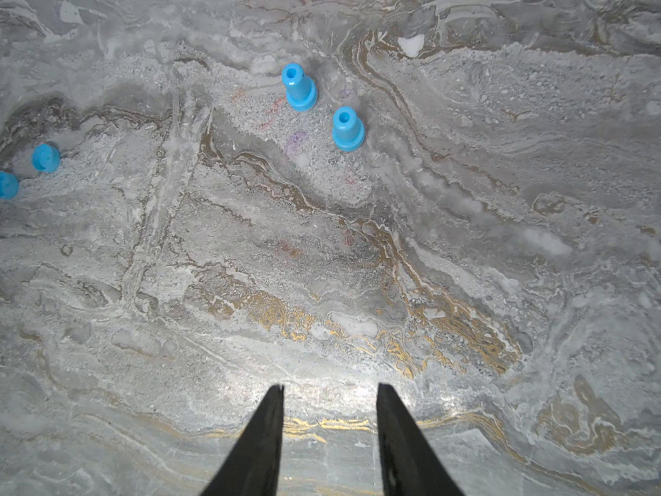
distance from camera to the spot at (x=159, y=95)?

approximately 27.1 cm

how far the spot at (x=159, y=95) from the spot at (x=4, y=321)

approximately 27.1 cm

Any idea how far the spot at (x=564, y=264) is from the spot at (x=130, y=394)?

approximately 38.0 cm

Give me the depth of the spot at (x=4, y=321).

approximately 29.3 cm

